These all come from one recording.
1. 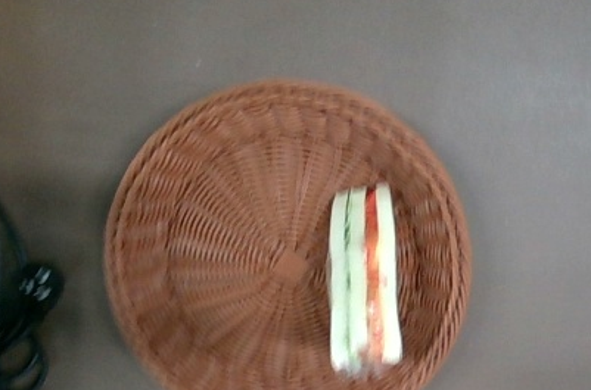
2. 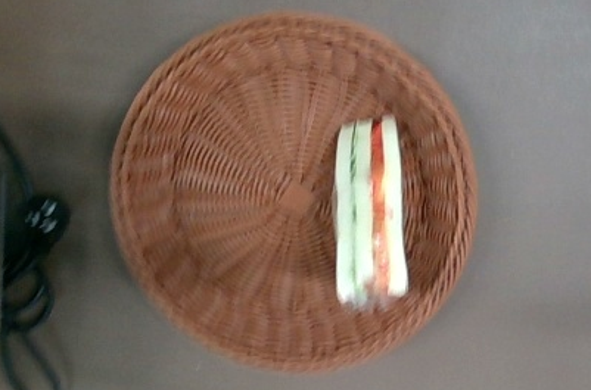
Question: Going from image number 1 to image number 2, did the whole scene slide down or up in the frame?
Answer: up

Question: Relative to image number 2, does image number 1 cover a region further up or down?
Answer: up

